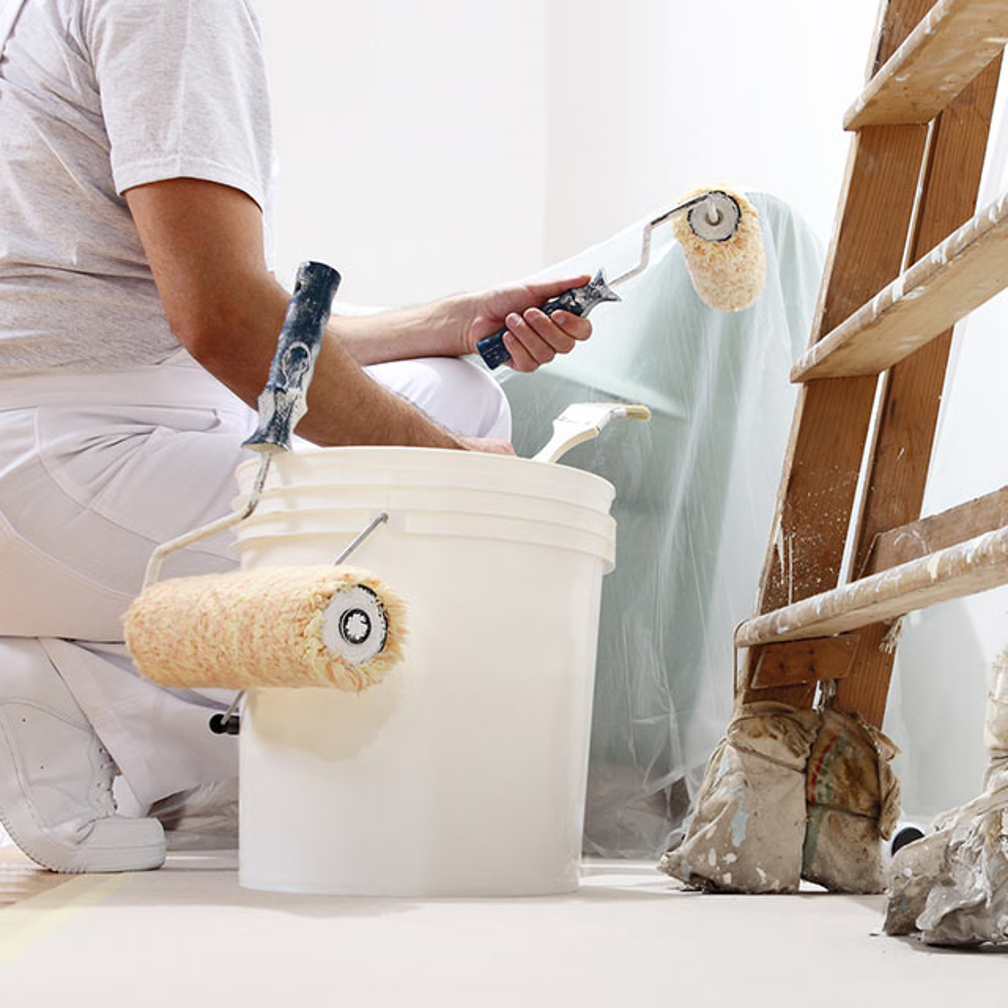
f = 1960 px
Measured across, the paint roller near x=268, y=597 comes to 0.20 metres.
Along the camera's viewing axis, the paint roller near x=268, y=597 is 1.50 metres out.
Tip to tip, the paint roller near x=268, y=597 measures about 0.37 metres.
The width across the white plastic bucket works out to 0.27 metres.
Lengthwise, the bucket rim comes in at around 0.30 metres.
